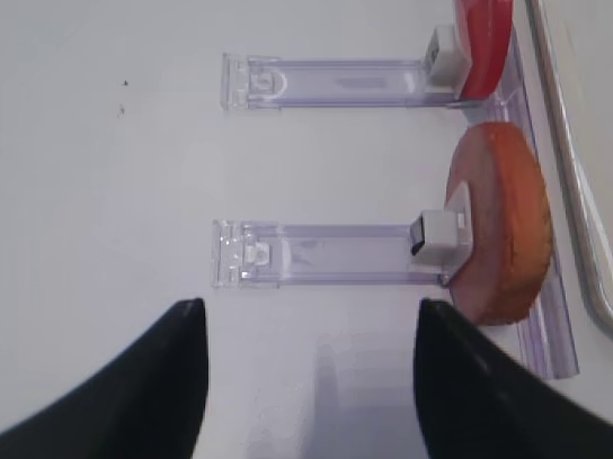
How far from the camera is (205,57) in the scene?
0.35 m

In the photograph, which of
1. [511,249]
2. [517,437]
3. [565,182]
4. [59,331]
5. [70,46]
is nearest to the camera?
[517,437]

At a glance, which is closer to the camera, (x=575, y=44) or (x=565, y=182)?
(x=565, y=182)

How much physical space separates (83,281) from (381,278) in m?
0.16

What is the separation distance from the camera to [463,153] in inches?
10.36

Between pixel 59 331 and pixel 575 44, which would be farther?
pixel 575 44

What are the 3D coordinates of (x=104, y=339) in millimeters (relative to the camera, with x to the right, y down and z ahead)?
(-105, 57, 294)

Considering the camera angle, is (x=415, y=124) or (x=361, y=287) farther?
(x=415, y=124)

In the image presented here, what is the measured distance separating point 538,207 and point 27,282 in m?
0.26

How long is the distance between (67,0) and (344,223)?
0.24 meters

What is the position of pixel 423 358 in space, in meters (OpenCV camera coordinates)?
(0.023, 0.026, 0.113)

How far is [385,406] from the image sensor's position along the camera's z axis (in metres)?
0.28

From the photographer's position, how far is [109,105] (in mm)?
340

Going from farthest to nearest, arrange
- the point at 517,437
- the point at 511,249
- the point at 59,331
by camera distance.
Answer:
the point at 59,331 > the point at 511,249 > the point at 517,437

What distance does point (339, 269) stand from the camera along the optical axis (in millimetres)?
305

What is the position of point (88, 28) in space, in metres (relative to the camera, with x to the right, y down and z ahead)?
(-0.144, -0.133, 0.360)

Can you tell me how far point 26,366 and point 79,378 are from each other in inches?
1.12

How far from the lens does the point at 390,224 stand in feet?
1.03

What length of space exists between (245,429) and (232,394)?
0.02 meters

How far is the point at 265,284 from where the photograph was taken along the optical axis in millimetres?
303

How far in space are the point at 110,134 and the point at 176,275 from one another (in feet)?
0.33

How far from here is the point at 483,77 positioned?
29.2 cm

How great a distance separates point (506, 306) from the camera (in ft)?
0.76
